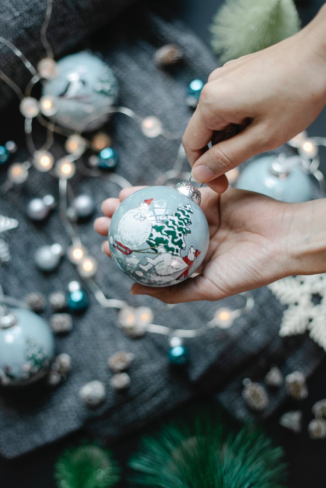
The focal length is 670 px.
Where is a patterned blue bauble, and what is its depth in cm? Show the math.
Position in the image: (159, 234)
Endpoints: (131, 277), (192, 186)
Size in the image = √((192 - 131)² + (277 - 186)²) = 110 px
Real size ≈ 8.4 cm
Depth = focal length × real size / size in the image = 670 × 8.4 / 110 = 51.2 cm
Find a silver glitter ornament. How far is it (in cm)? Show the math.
Position in the image: (254, 395)
Endpoints: (244, 379), (264, 409)
Size in the image = √((264 - 244)² + (409 - 379)²) = 36 px
Real size ≈ 3.7 cm
Depth = focal length × real size / size in the image = 670 × 3.7 / 36 = 68.9 cm
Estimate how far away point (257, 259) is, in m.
0.56
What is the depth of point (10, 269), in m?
0.70
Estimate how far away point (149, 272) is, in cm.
51.1
